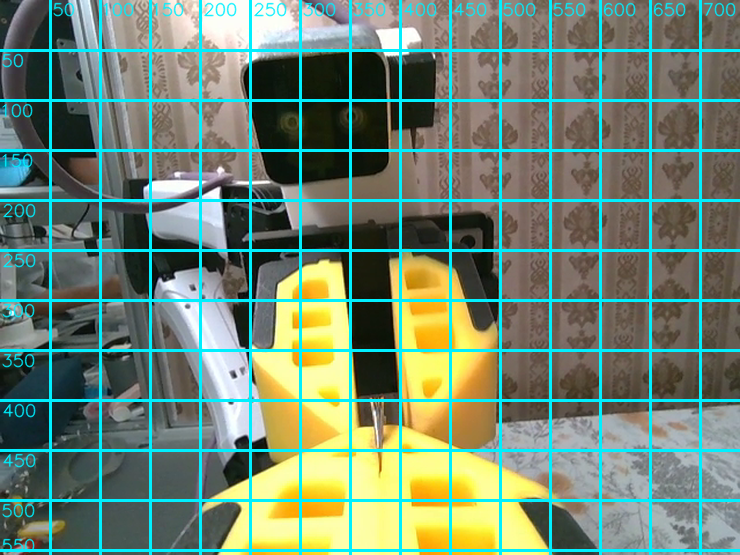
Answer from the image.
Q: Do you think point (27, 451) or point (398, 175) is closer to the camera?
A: point (398, 175)
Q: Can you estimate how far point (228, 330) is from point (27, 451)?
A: about 19.1 inches
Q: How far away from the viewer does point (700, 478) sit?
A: about 21.2 inches
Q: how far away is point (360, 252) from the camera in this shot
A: about 6.3 inches
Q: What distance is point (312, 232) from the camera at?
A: about 6.4 inches
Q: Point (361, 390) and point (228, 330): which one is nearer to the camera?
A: point (361, 390)
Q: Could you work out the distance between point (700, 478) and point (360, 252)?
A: about 23.8 inches
